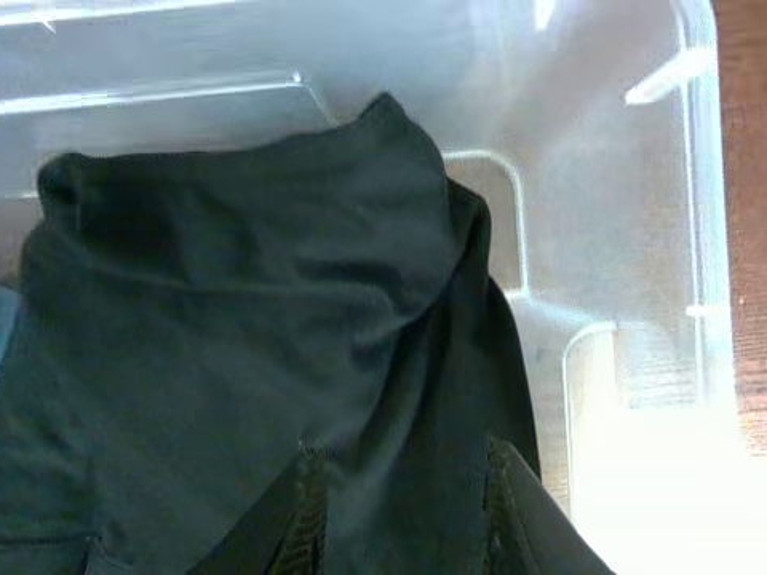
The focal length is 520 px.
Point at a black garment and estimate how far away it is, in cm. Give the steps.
Pixel: (266, 320)
Edges: (15, 334), (515, 334)
Apparent size = 515 - 15 = 500 px
Real size ~ 20.3 cm
Depth = focal length * real size / apparent size = 520 * 20.3 / 500 = 21.1 cm
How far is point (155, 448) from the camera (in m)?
0.201
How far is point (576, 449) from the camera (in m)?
0.251
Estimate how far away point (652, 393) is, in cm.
24.9
